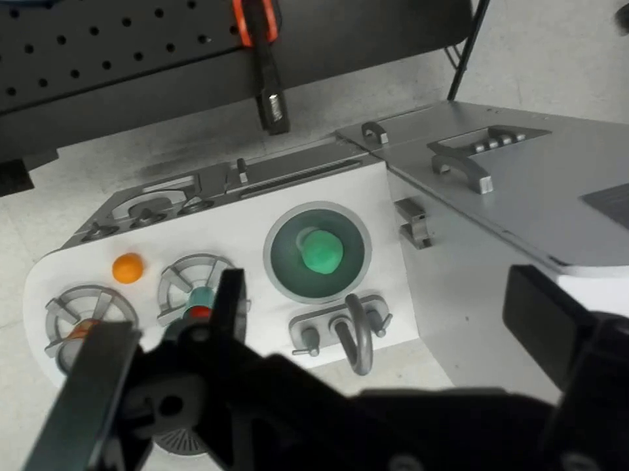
From the look of it, the faucet at (362, 333) is 58.7 centimetres from the camera.
The camera is separated from the spot at pixel (566, 320) by 13.1 centimetres.
The estimated depth of the spot at pixel (269, 57) from the camera is 35.5 centimetres.
The camera's distance to the spot at pixel (282, 313) comes out to 74.6 centimetres.
Between the spot at pixel (2, 248) and the spot at pixel (308, 56), the nearer to the camera turns out to be the spot at pixel (308, 56).
distance from the spot at pixel (308, 56) to the faucet at (362, 333) is roughly 34.1 centimetres
The distance between the lens and the spot at pixel (526, 40) is 104.2 centimetres.
From the look of it, the spot at pixel (105, 288) is 68.6 centimetres from the camera.
